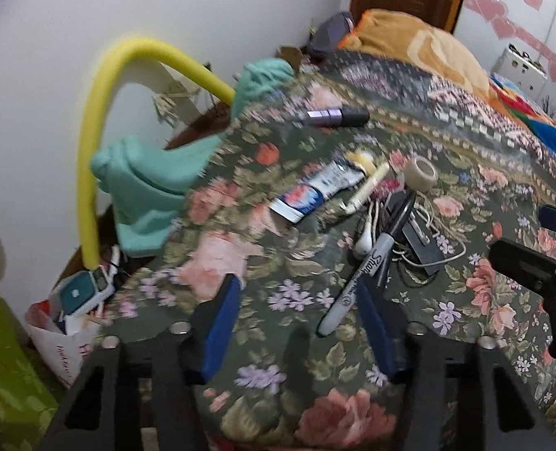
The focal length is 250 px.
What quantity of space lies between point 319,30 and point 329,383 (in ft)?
6.53

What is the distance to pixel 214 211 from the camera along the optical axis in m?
0.20

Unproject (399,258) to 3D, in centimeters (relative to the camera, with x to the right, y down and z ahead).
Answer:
(9.6, 2.7, 18.3)

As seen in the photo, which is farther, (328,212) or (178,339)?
(328,212)

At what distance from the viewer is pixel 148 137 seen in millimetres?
748

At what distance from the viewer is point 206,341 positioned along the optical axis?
0.243 feet

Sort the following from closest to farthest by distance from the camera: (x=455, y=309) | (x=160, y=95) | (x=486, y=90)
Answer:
1. (x=455, y=309)
2. (x=486, y=90)
3. (x=160, y=95)

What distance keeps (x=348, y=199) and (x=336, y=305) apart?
91 mm

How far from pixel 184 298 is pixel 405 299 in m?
0.16

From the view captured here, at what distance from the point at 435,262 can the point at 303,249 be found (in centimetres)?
10.5

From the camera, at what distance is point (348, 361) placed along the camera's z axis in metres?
0.14

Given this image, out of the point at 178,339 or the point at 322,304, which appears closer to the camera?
the point at 178,339

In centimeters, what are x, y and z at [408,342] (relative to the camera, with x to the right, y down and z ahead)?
(4.1, 3.8, 6.7)

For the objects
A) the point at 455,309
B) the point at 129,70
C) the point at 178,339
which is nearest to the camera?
the point at 178,339

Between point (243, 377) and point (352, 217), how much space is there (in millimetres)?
145

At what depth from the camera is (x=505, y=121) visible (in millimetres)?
277

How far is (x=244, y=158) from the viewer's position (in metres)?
0.26

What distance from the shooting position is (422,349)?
0.06 meters

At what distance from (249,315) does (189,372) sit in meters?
0.10

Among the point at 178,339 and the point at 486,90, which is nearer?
the point at 178,339

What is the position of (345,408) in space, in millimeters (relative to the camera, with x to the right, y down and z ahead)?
(37, 108, 115)

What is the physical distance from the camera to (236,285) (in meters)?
0.11

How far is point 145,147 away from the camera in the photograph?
0.52 m
